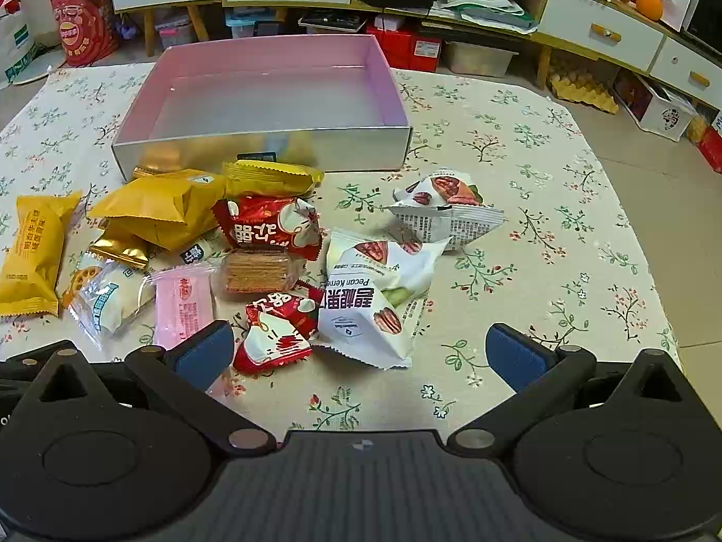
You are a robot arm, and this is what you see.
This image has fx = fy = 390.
From the camera's view, relative to the box at 311,100, the yellow bag at 167,209 is on the left.
the depth move for the box at 311,100 to reach the yellow bag at 167,209, relative to the camera, is closer
The vertical direction in the picture that takes the red packet at 253,223 to the box at 311,100 is up.
To get to the spot where the box at 311,100 is, the yellow cracker packet at 265,178 should go, by the camera's axes, 0.6 cm to the right, 10.6 cm up and 15.7 cm forward.
